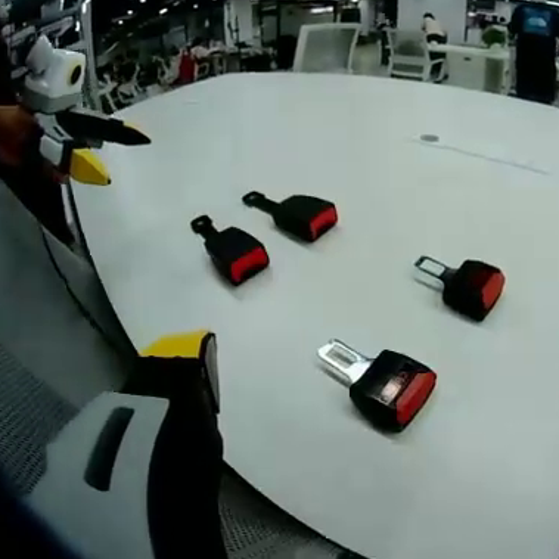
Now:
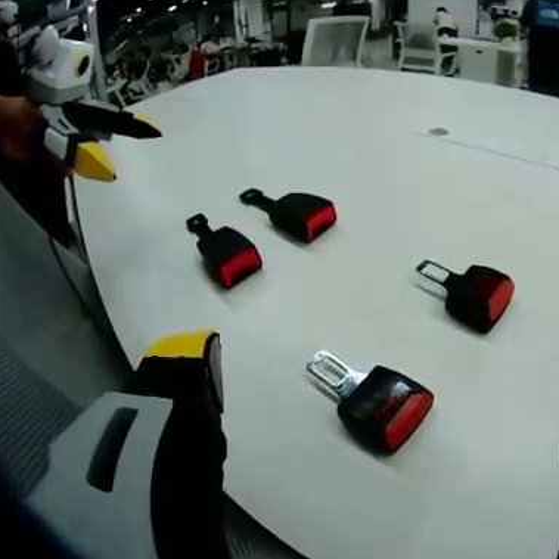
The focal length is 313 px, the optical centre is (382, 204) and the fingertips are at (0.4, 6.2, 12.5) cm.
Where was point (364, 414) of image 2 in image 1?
[375, 394]
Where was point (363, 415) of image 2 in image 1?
[374, 394]
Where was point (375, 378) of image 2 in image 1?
[383, 361]
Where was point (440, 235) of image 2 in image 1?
[435, 233]
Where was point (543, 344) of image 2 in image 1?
[535, 331]
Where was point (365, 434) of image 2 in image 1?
[375, 413]
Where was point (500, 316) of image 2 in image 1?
[493, 305]
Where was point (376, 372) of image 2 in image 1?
[384, 355]
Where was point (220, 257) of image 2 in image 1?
[228, 255]
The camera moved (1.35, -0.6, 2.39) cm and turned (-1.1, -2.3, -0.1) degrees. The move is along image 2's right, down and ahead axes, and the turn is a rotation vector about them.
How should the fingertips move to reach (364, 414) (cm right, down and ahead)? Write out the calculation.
In image 1: (375, 394)
Lens distortion: too large to triangulate
Depth by eye ≈ 16.4 cm
Right of the camera ≈ -1.1 cm
Down from the camera ≈ 13.2 cm
From the fingertips = (right, down, depth) − fingertips = (-1.1, 13.2, 16.4) − (0.4, 6.2, 12.5) = (-1.5, 7.0, 3.9) cm
Would the fingertips close on that exact spot? no
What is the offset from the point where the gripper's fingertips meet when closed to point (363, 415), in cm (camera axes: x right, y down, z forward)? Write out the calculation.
In image 1: (374, 394)
Lens distortion: too large to triangulate
Depth by eye ≈ 16.4 cm
Right of the camera ≈ -1.2 cm
Down from the camera ≈ 13.2 cm
From the fingertips = (right, down, depth) − fingertips = (-1.2, 13.2, 16.4) − (0.4, 6.2, 12.5) = (-1.6, 7.0, 3.9) cm
Would the fingertips close on that exact spot? no
